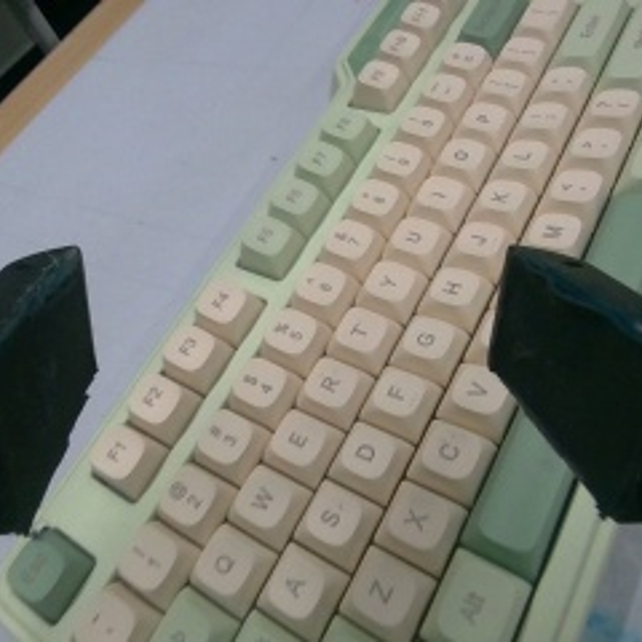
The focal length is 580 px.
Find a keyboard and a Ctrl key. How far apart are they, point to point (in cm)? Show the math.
Keyboard: at (319, 490), depth ~ 15.2 cm
Ctrl key: at (52, 568), depth ~ 15.8 cm
Gap in the image plane ~ 7.6 cm
Depth gap = 15.8 - 15.2 = 0.6 cm
Straight-line distance = sqrt(gap in the image plane**2 + depth gap**2) = sqrt(7.6**2 + 0.6**2) = 7.6 cm
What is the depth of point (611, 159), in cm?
17.9
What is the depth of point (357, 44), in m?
0.253
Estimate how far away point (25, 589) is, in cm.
15.6
